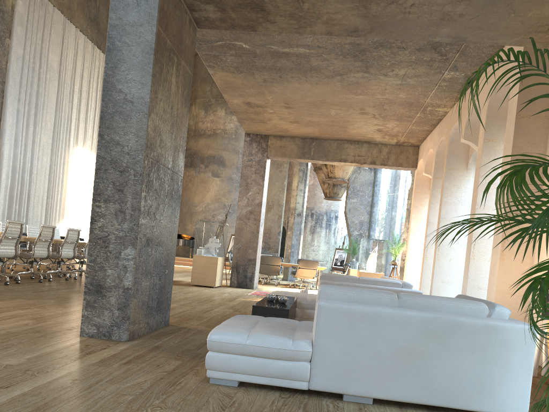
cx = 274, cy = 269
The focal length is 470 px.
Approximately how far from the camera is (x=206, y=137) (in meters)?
25.5

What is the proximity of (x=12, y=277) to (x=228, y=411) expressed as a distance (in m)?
7.40

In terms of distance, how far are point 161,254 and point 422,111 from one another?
6306mm

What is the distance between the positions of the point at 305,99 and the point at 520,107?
427cm

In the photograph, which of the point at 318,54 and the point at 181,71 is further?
the point at 318,54

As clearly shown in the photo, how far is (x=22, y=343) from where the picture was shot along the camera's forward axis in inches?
144

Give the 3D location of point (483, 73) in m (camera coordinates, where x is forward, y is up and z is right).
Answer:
(6.81, 2.83, 3.03)

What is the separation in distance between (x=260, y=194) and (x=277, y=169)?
7.22 m

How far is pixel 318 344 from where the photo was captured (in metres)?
3.01

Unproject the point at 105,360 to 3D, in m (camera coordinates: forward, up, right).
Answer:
(3.42, -0.66, -1.23)

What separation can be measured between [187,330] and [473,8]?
409cm

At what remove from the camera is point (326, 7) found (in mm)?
4443

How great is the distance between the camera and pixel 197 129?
25.8 m

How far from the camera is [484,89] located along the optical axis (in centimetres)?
671

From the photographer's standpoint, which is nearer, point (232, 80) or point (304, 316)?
point (304, 316)

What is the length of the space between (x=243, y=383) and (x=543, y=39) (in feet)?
14.4

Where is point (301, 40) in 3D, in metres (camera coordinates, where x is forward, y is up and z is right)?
(6.45, 3.14, 0.36)

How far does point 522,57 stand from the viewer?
1.78 meters

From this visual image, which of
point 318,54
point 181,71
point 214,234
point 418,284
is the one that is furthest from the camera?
point 214,234

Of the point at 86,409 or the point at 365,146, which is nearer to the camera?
the point at 86,409

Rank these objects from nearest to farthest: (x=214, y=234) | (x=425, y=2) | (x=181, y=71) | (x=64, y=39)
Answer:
1. (x=425, y=2)
2. (x=181, y=71)
3. (x=64, y=39)
4. (x=214, y=234)

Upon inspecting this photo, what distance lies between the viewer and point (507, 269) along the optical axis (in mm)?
5473

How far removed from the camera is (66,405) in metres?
2.43
